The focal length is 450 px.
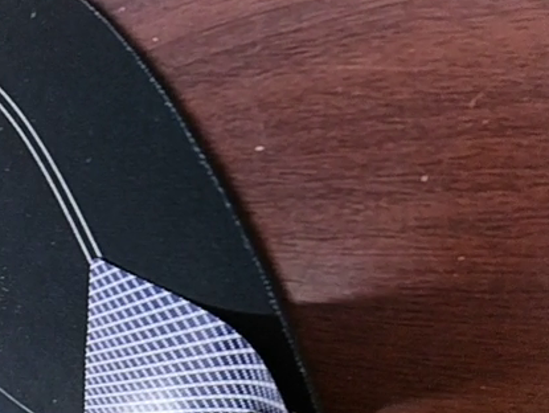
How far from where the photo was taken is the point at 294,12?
9.1 cm

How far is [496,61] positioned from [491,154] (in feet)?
0.057

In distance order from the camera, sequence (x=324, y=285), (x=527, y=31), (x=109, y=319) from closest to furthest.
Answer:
(x=527, y=31) < (x=324, y=285) < (x=109, y=319)

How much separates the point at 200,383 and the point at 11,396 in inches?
4.67

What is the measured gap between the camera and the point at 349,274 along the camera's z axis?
90mm

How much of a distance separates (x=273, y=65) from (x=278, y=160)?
0.83 inches

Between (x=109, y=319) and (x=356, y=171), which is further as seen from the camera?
(x=109, y=319)

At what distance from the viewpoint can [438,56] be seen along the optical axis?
0.256 ft

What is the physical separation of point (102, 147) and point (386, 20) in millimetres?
82

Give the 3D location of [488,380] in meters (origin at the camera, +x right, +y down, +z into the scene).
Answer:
(0.042, 0.034, 0.077)

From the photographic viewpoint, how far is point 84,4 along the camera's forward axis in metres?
0.121

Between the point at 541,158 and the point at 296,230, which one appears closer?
the point at 541,158

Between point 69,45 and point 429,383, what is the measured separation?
5.32 inches

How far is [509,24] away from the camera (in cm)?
7.1

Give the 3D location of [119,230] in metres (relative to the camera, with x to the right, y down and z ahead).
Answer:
(-0.042, 0.007, 0.117)

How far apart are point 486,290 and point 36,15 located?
160 mm

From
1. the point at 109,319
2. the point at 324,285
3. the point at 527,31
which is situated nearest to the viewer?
the point at 527,31

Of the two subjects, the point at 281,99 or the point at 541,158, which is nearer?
the point at 541,158

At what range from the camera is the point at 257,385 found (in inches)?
3.84

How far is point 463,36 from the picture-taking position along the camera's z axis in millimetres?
76

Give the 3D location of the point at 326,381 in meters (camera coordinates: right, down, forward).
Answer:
(0.011, 0.039, 0.094)

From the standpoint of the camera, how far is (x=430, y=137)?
0.080m

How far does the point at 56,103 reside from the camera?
128 mm
